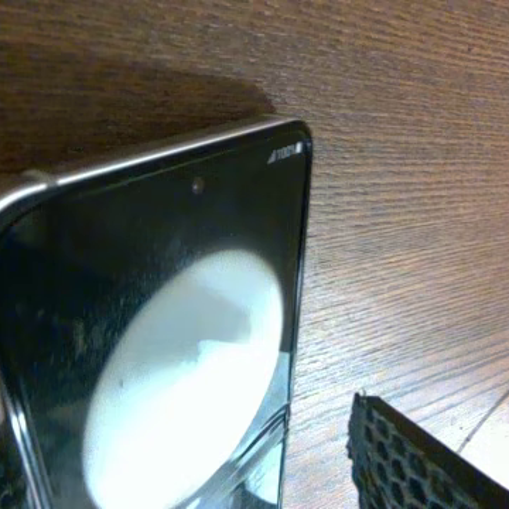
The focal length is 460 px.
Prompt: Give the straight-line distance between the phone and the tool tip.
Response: 42 millimeters.

